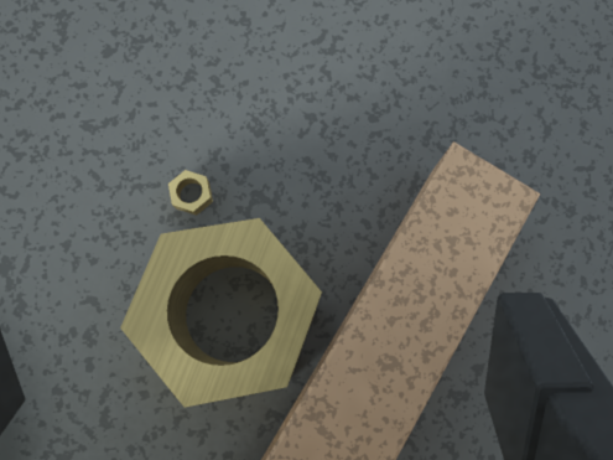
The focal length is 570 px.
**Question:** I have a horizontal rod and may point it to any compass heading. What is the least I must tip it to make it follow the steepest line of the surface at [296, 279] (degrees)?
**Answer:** about 0 deg

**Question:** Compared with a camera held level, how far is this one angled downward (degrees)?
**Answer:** about 79 deg

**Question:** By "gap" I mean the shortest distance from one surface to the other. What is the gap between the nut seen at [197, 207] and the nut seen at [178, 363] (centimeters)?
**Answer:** about 0.8 cm

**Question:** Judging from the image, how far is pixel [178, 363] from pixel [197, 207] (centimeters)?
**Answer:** about 4.1 cm

